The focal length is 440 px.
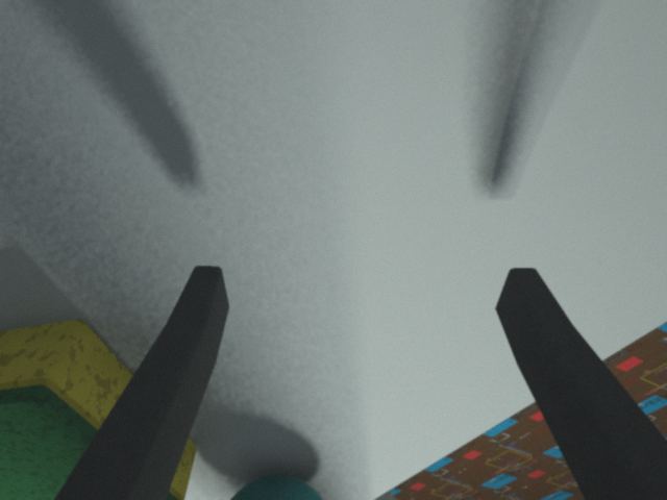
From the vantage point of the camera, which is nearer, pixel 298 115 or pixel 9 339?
pixel 298 115

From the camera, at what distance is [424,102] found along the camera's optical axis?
11.2 centimetres

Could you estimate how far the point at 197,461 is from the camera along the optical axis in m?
0.247

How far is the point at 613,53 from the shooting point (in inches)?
4.12

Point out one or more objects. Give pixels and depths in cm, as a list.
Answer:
- sponge (57,406): 14.7 cm

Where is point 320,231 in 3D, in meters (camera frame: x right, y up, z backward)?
(-0.004, 0.006, -0.140)

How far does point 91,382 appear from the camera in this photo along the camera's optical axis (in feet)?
0.538

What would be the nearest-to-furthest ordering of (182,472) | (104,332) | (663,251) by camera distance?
(663,251), (104,332), (182,472)

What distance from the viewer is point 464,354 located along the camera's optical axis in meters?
0.182

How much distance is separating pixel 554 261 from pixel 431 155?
0.203ft

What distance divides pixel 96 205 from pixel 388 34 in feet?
0.319

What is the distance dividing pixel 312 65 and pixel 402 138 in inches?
1.20

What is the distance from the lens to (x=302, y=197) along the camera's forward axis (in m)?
0.131

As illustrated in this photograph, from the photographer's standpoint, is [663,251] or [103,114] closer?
[103,114]

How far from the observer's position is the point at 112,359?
177 mm

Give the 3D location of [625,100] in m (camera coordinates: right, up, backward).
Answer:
(0.075, 0.038, -0.112)

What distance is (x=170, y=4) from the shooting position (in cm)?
9.8

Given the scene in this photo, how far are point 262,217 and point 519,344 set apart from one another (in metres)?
0.081
